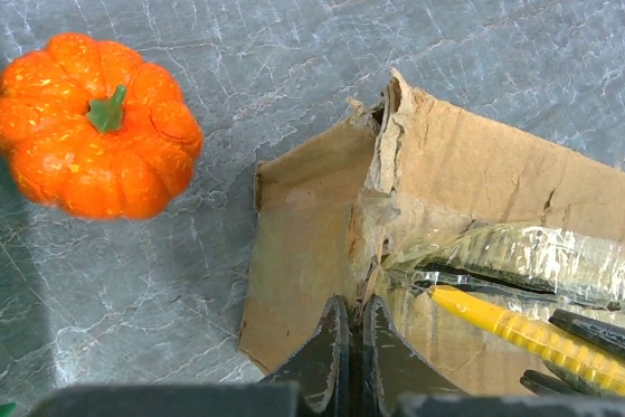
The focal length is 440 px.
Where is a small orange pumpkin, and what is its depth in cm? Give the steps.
Location: (103, 139)
Edges: (101, 41), (101, 218)
Size in the image = 218 − 41 = 177 px
Actual size ≈ 7.3 cm
Depth = focal length × actual size / size in the image = 440 × 7.3 / 177 = 18.1 cm
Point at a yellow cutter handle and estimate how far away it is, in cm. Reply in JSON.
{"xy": [615, 375], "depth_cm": 10.8}
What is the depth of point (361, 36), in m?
0.291
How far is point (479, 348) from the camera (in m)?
0.155
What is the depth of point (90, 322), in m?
0.214
